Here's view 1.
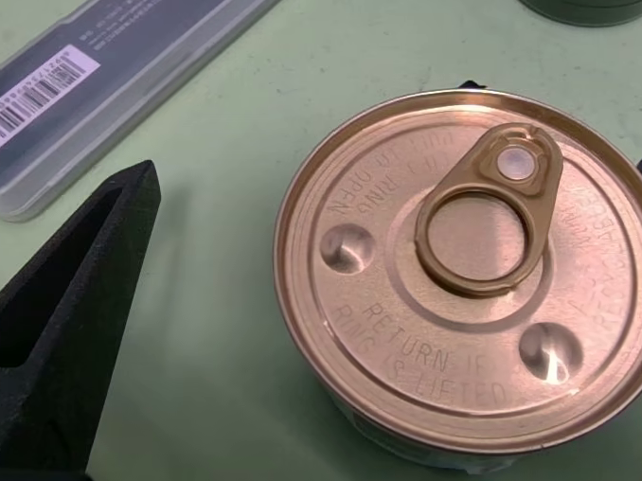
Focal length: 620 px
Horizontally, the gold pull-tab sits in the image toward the right.
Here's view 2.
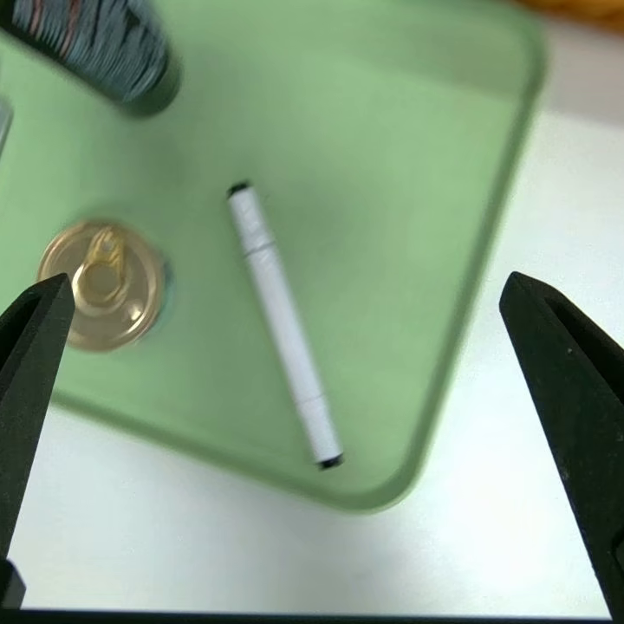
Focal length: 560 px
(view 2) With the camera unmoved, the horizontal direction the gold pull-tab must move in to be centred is right.
